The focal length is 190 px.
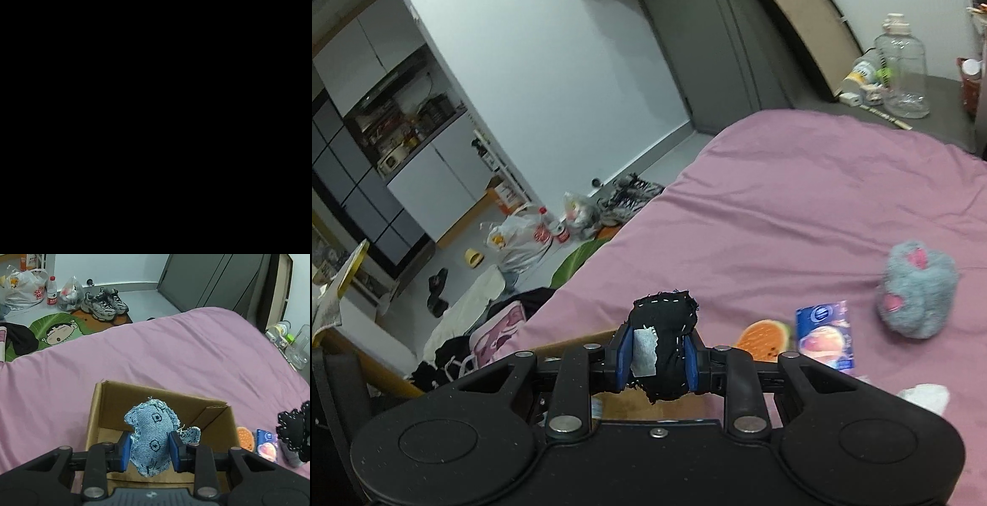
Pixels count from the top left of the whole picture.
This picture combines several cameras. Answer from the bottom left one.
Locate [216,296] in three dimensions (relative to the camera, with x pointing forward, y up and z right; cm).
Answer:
(118.8, 57.6, 41.6)

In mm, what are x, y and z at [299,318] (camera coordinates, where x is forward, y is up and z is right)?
(812, 352, 805)

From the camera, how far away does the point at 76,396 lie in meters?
0.26

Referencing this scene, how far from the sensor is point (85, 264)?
1015mm

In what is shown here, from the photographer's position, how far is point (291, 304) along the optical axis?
82.2cm

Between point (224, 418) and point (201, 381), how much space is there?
0.14 metres

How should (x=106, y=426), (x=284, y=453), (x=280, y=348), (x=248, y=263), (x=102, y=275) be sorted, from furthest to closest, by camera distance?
1. (x=102, y=275)
2. (x=248, y=263)
3. (x=280, y=348)
4. (x=284, y=453)
5. (x=106, y=426)

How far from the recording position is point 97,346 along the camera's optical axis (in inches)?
12.84

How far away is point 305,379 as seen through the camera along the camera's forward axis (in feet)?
2.00

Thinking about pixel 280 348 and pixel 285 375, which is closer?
pixel 285 375

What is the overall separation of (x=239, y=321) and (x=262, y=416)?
36.7 cm

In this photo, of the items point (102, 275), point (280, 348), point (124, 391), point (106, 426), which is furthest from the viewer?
point (102, 275)

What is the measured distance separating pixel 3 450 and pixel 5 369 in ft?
0.45

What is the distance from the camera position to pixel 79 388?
0.27 meters

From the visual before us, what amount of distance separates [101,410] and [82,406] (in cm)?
5.6

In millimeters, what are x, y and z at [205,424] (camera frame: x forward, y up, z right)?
(239, -57, 66)

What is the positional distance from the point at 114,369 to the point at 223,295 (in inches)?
44.39

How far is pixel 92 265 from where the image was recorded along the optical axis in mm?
1050

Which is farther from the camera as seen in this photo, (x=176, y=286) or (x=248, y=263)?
(x=176, y=286)

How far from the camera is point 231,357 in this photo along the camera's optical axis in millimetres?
427

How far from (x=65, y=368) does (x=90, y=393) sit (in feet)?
0.20

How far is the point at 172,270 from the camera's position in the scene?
139.0 centimetres

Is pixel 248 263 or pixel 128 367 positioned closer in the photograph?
pixel 128 367
